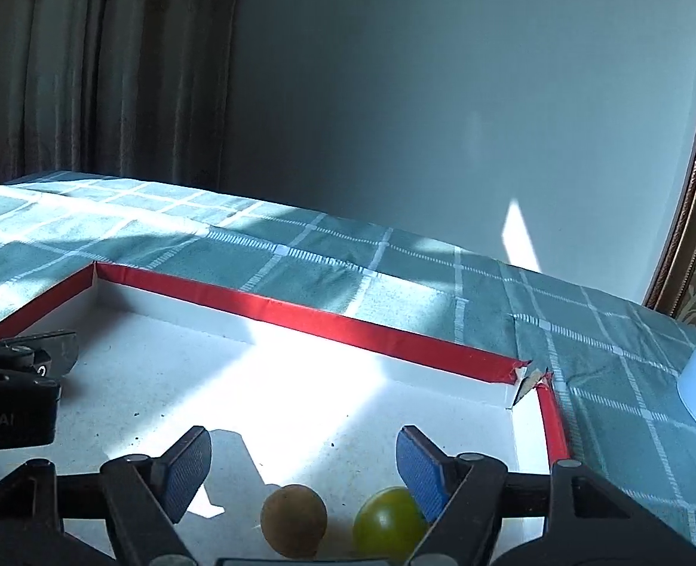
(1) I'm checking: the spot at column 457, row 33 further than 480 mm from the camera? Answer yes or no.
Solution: Yes.
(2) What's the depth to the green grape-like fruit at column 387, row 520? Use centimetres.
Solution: About 13.8 cm.
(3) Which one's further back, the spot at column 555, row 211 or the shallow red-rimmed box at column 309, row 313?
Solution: The spot at column 555, row 211.
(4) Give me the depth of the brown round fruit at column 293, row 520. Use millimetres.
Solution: About 133 mm.
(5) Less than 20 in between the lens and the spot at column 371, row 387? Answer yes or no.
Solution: Yes.
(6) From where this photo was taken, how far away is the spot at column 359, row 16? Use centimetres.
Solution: About 101.6 cm.
